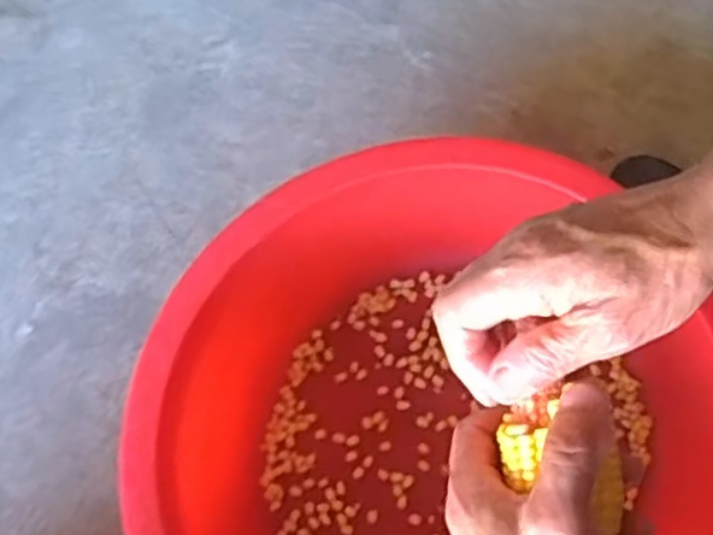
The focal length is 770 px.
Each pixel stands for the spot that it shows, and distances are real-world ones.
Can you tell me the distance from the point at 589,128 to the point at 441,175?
253 millimetres

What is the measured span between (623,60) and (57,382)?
0.705 m

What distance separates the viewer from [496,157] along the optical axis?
0.690 meters

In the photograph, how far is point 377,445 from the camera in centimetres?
76.4

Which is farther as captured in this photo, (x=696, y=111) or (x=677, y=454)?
(x=696, y=111)

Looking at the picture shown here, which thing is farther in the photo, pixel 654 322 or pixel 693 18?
pixel 693 18

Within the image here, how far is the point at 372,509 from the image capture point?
74.3 cm

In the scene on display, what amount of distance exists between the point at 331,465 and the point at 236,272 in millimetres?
215

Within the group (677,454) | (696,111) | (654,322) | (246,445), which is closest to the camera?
(654,322)

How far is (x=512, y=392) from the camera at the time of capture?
1.036 feet

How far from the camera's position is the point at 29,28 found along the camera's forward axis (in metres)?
1.000

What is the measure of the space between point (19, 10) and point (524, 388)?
894 millimetres

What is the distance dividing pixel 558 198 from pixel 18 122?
0.614 m

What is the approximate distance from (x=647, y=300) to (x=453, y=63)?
0.672 meters

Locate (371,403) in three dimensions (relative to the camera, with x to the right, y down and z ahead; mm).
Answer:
(19, 136, 774)

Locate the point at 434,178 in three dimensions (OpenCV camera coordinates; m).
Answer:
(0.075, -0.080, 0.715)

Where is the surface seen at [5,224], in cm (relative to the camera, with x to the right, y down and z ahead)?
(-36.2, -4.1, 93.1)

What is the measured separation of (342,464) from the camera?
0.772 meters

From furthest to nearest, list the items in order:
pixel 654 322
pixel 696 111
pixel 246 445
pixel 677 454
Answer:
pixel 696 111 > pixel 246 445 > pixel 677 454 > pixel 654 322

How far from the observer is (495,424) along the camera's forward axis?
0.351 meters

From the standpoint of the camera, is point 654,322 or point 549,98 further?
point 549,98

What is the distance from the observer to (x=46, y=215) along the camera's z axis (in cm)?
92.6

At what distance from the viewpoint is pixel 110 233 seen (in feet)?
2.977
